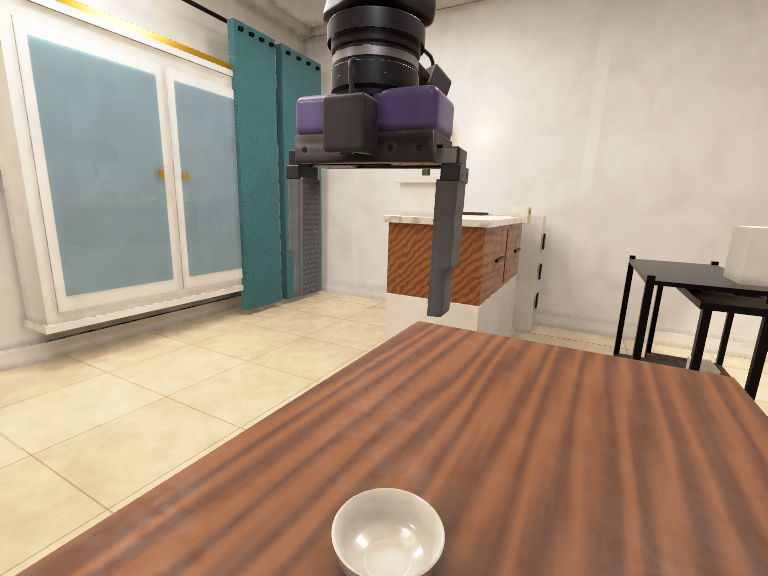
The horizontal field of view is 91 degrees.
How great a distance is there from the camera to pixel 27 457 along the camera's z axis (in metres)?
1.629

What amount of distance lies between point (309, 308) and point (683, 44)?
12.717 ft

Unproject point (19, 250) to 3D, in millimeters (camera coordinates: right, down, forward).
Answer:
(-2286, -235, 2385)

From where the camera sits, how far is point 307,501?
0.419 metres

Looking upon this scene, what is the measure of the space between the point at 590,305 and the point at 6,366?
4436mm

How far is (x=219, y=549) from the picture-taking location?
1.175 feet

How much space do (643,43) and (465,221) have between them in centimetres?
238.8

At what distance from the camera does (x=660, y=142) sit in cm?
304.4

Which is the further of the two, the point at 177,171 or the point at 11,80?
the point at 177,171

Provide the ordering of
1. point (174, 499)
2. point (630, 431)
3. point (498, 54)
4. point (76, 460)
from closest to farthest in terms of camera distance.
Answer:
point (174, 499)
point (630, 431)
point (76, 460)
point (498, 54)

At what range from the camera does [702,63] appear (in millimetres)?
2847

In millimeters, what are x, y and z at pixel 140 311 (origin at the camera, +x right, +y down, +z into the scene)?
(-1829, 176, 2857)

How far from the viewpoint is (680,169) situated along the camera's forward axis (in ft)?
9.890

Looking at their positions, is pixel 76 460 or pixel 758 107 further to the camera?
pixel 758 107

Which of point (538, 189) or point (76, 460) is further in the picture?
point (538, 189)

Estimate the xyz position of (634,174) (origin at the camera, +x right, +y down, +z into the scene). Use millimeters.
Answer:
(2081, -943, 3160)

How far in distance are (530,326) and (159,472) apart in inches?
115.97

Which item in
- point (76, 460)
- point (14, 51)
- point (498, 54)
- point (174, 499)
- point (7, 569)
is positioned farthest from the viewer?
point (498, 54)

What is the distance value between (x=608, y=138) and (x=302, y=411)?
359.8 centimetres

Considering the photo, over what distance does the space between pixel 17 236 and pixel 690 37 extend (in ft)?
15.942

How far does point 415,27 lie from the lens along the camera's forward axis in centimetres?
25.2

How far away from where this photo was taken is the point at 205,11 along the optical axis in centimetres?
311.3

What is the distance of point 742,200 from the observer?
2874 millimetres
